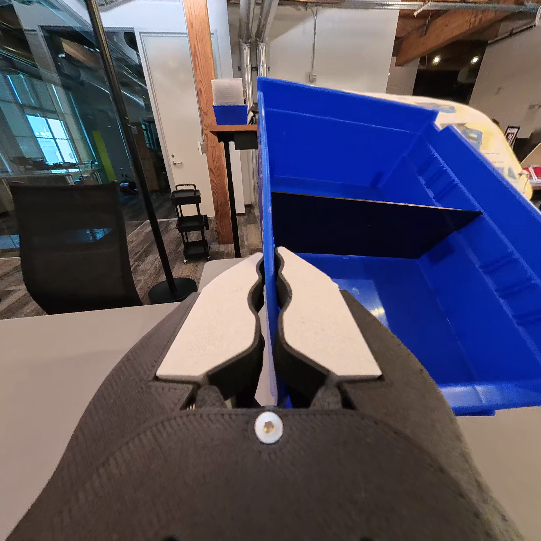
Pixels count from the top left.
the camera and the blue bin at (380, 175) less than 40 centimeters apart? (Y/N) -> Y
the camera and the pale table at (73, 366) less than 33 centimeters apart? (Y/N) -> N
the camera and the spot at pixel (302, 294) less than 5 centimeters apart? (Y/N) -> N
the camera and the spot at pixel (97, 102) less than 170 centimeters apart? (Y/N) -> N
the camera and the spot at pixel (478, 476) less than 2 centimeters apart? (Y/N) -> N
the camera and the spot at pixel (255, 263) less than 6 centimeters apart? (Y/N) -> N
